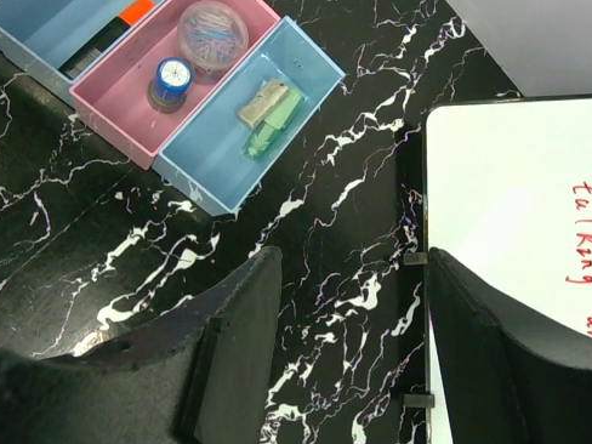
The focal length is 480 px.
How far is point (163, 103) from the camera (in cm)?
41.2
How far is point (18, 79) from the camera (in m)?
0.39
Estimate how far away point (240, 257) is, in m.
0.45
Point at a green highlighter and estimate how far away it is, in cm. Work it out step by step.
Location: (280, 117)
Opposite edges: (247, 156), (300, 93)
Size in pixels = sqrt((300 - 247)**2 + (156 - 93)**2) = 82 px
Real size ~ 8.4 cm
Depth = focal length * real size / size in pixels = 480 * 8.4 / 82 = 49.2 cm
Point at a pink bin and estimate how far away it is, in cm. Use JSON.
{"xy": [111, 95], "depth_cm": 41.4}
